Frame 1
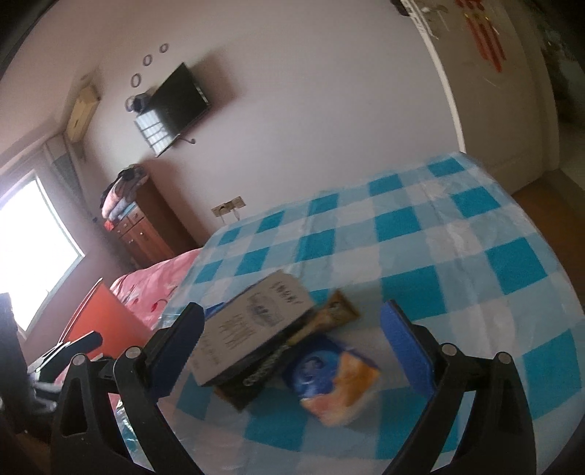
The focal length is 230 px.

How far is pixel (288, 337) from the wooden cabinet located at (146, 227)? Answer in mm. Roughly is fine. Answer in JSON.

{"value_mm": 2136}

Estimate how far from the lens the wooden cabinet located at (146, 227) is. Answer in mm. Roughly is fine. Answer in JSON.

{"value_mm": 1790}

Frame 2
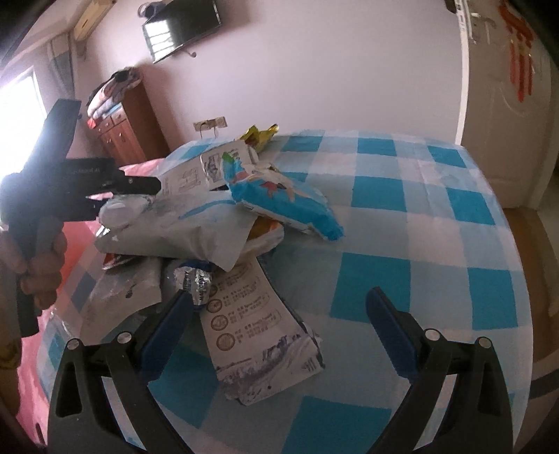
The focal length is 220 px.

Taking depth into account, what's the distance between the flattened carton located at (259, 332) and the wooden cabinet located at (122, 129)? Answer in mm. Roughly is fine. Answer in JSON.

{"value_mm": 2244}

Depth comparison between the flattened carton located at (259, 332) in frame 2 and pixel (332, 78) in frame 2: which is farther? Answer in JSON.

{"value": "pixel (332, 78) in frame 2"}

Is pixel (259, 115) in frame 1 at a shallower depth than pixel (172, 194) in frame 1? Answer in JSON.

{"value": true}

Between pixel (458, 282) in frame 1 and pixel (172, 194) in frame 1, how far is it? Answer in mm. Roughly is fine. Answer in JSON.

{"value_mm": 2186}

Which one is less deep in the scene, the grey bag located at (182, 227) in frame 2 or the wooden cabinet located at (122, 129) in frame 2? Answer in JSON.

{"value": "grey bag"}

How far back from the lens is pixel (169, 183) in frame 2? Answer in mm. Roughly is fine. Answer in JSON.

{"value_mm": 226}

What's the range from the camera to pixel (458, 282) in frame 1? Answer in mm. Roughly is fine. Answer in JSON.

{"value_mm": 160}

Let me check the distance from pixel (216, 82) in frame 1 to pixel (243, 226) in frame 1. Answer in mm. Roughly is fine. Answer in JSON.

{"value_mm": 1249}

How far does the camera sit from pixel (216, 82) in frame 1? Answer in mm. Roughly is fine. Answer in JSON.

{"value_mm": 1131}

